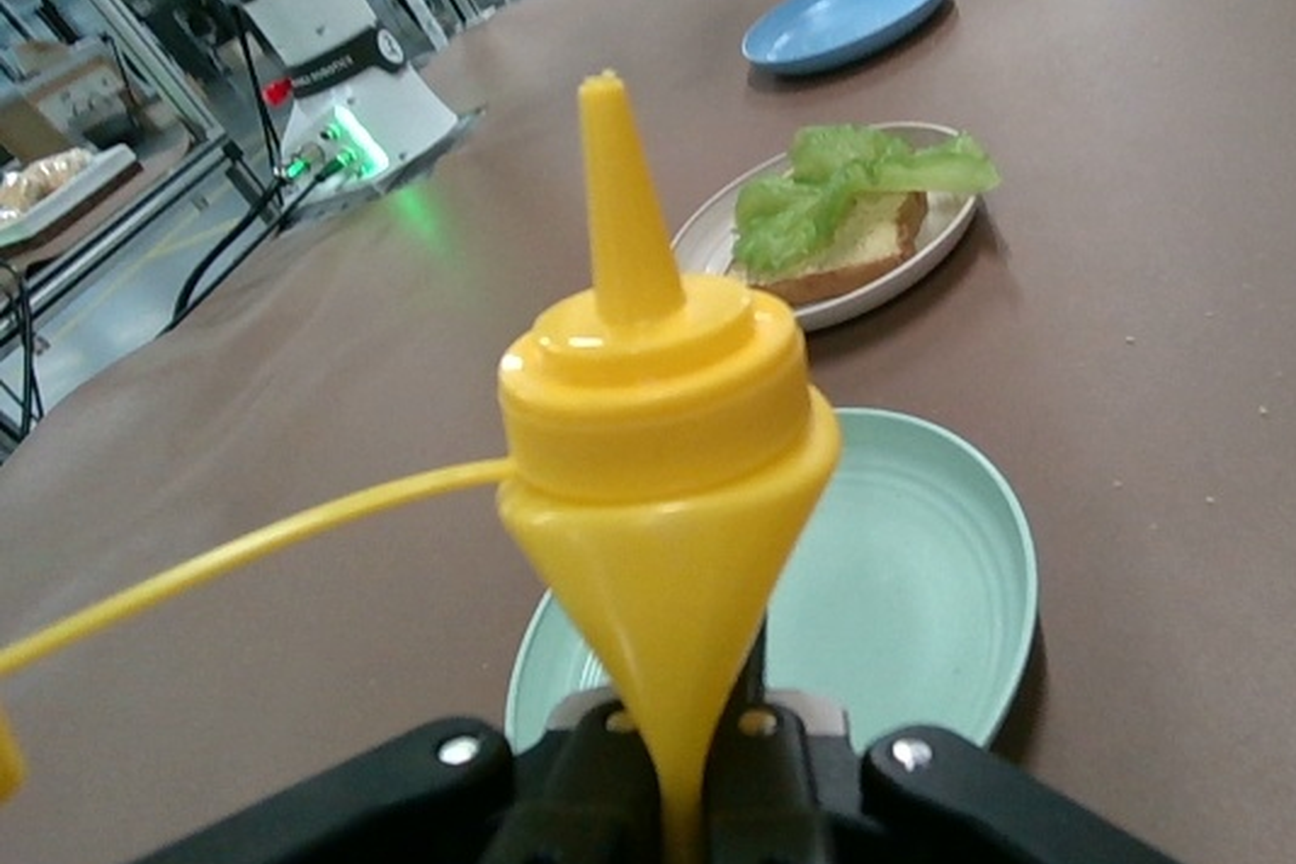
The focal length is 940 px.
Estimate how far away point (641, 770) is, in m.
0.11
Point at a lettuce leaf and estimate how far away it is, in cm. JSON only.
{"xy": [789, 212], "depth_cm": 53.9}
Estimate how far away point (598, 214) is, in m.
0.11
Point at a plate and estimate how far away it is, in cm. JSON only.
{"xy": [860, 10], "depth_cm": 86.5}
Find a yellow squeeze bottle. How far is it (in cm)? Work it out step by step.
Location: (671, 430)
Opposite edges: (510, 443), (801, 528)
Size in the image = √((801 − 510)² + (528 − 443)²) = 303 px
True size ≈ 3.6 cm
Distance = focal length × true size ÷ size in the image = 940 × 3.6 ÷ 303 = 11.2 cm
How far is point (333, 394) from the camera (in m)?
0.67
